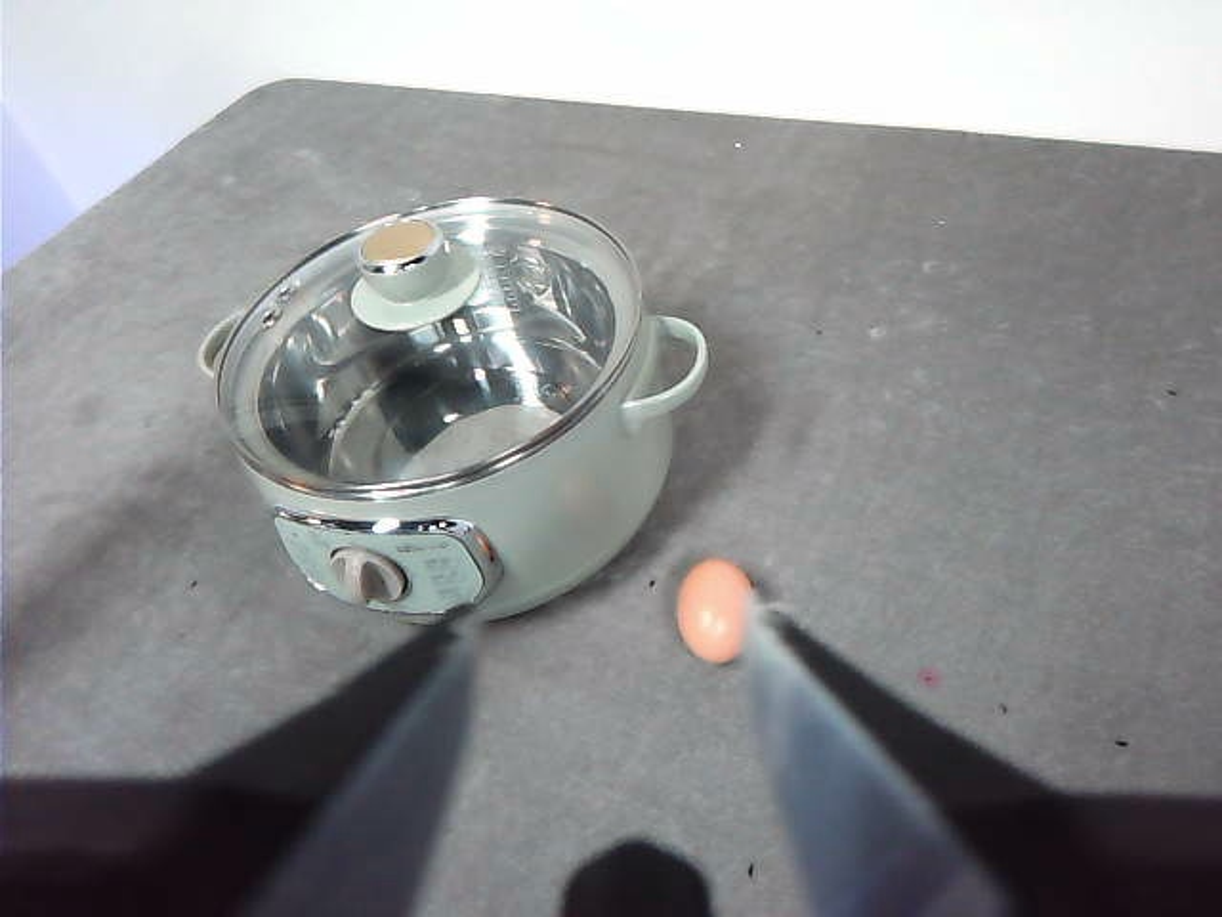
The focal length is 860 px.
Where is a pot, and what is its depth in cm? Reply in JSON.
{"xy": [443, 411], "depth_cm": 57.9}
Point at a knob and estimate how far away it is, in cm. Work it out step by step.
Pixel: (371, 577)
Edges: (335, 575), (403, 575)
Size in the image = 403 - 335 = 68 px
True size ≈ 3.5 cm
Distance from the camera = focal length * true size / size in the image = 860 * 3.5 / 68 = 44.3 cm
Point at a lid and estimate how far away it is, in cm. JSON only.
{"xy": [443, 339], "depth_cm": 54.9}
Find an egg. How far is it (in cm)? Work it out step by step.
Pixel: (715, 593)
Edges: (704, 659), (720, 559)
Size in the image = sqrt((720 - 704)^2 + (659 - 559)^2) = 101 px
True size ≈ 5.4 cm
Distance from the camera = focal length * true size / size in the image = 860 * 5.4 / 101 = 46.0 cm
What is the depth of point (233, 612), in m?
0.538
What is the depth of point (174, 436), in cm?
65.2
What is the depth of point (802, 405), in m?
0.578
